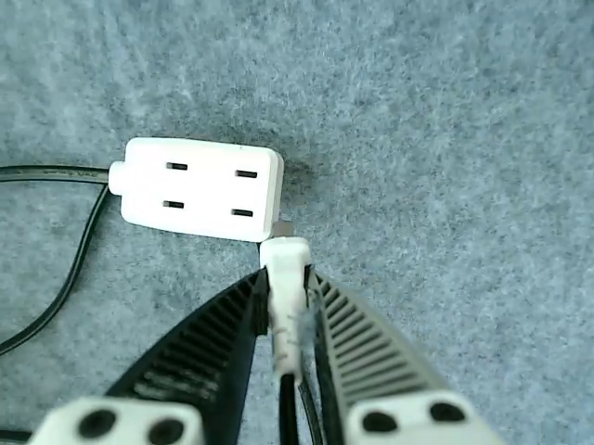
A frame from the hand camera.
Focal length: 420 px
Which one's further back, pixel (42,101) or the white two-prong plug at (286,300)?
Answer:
pixel (42,101)
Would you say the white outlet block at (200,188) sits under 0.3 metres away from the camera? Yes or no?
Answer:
yes
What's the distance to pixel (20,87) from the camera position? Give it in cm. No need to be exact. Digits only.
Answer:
16
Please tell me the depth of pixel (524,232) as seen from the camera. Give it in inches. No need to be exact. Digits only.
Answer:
7
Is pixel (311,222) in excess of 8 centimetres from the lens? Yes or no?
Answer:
yes
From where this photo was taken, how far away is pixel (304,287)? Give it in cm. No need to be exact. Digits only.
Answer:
13
